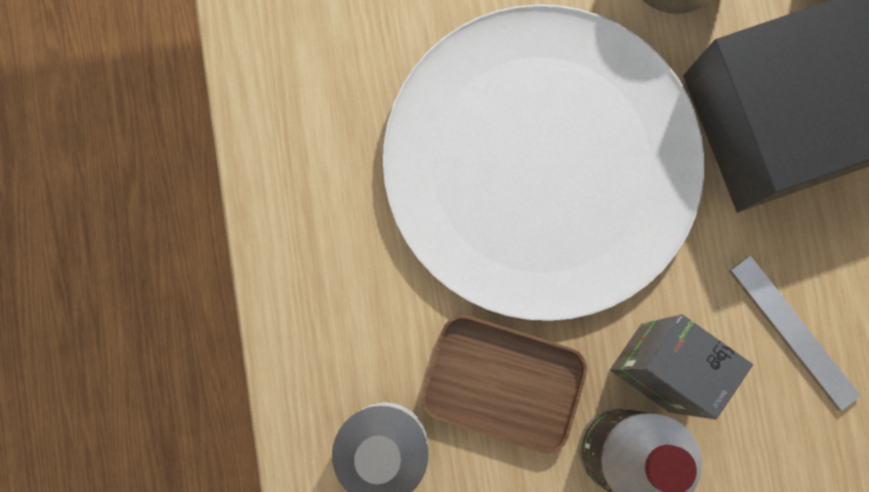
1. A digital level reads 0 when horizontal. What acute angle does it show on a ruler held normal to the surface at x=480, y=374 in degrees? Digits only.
90
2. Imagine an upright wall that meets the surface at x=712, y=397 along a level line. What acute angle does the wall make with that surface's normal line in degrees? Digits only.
0
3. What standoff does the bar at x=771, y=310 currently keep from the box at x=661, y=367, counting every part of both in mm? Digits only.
66
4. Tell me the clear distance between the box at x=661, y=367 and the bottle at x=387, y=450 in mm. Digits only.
156
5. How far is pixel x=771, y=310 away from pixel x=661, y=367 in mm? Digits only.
178
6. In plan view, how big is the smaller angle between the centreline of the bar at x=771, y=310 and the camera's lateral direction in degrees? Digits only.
53
